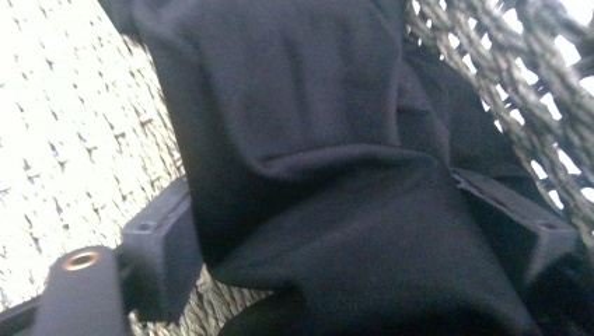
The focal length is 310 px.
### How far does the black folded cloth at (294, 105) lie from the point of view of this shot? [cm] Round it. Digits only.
9

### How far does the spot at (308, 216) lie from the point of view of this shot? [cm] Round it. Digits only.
8

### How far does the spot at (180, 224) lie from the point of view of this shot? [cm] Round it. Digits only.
7

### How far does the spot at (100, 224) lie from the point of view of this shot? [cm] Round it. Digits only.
12

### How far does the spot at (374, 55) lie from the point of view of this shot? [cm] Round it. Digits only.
10

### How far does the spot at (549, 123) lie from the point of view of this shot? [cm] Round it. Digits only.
9

